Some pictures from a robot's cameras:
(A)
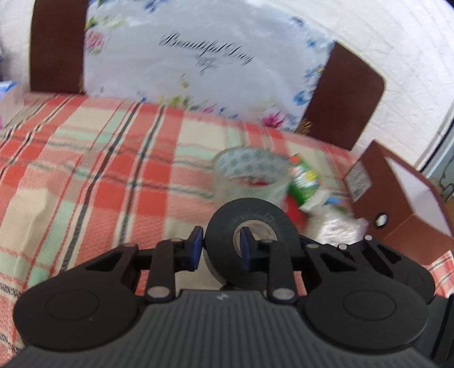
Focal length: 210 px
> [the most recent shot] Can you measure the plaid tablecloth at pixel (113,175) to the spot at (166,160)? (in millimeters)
72 mm
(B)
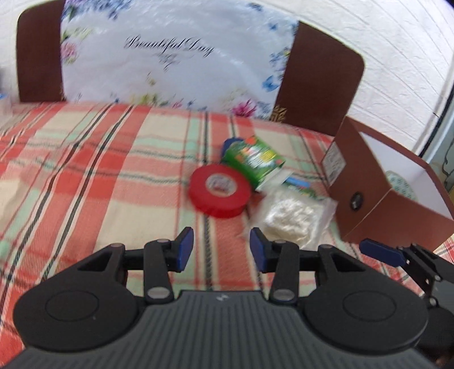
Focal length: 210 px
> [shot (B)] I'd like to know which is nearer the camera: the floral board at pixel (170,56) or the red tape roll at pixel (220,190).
the red tape roll
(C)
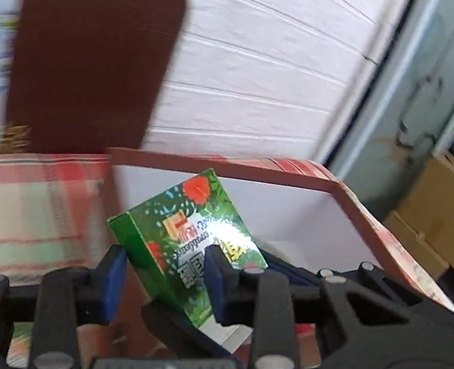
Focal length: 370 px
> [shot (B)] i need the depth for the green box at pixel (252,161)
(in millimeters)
254 mm
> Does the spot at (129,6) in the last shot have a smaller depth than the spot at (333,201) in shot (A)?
no
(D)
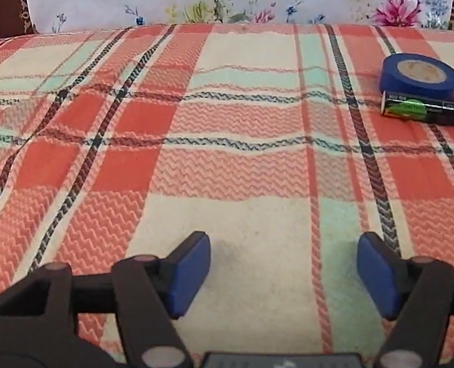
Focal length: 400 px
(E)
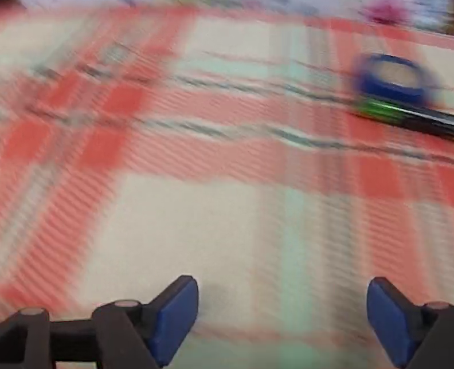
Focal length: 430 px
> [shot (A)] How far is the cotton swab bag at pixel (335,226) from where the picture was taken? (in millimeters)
217 mm
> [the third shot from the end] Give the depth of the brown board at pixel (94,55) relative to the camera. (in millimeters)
380 mm
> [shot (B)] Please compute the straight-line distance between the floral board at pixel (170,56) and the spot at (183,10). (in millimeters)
94 mm
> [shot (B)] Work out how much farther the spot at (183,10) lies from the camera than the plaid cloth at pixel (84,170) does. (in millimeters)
54 mm
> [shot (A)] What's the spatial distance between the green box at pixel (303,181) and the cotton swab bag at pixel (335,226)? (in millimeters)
77 mm
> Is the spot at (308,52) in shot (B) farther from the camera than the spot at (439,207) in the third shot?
no
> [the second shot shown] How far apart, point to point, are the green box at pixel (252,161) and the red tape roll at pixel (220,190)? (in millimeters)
57 mm
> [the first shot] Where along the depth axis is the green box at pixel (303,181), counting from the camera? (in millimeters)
269 mm
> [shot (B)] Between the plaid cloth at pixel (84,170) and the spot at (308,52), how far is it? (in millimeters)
442 mm
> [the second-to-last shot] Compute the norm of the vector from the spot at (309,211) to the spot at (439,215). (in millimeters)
59 mm
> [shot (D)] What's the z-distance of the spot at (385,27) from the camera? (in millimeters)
339 mm
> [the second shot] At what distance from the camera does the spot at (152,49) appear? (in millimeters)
316 mm
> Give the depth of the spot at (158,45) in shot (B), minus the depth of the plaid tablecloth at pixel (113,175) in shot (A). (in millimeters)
92 mm
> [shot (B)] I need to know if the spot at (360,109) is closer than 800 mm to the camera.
yes
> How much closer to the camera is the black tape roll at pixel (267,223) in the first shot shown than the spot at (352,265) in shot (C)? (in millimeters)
261 mm
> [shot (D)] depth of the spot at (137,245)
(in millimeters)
158 mm
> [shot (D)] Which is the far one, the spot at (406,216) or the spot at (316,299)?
the spot at (406,216)
